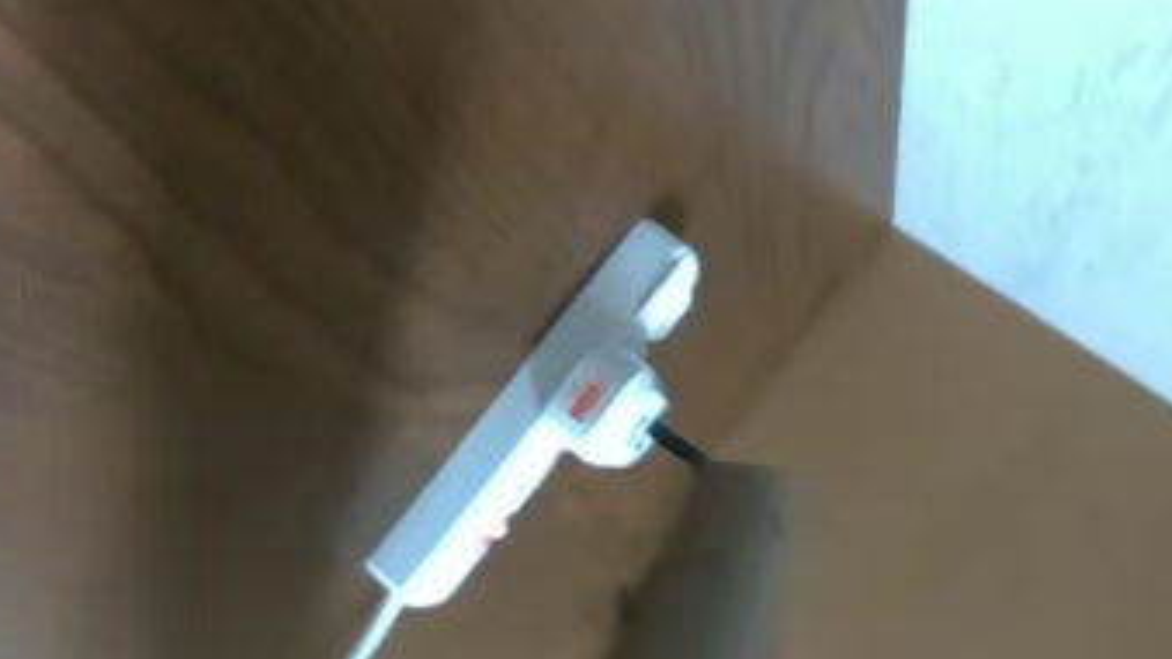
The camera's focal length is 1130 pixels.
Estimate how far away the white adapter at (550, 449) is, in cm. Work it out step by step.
Real size ≈ 19.9 cm
Endpoints: (429, 604), (694, 266)
Size in the image = √((694 - 429)² + (604 - 266)²) = 429 px
Depth = focal length · real size / size in the image = 1130 · 19.9 / 429 = 52.4 cm
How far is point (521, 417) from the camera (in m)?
0.500
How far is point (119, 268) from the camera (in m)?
0.272
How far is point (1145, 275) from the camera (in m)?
0.735
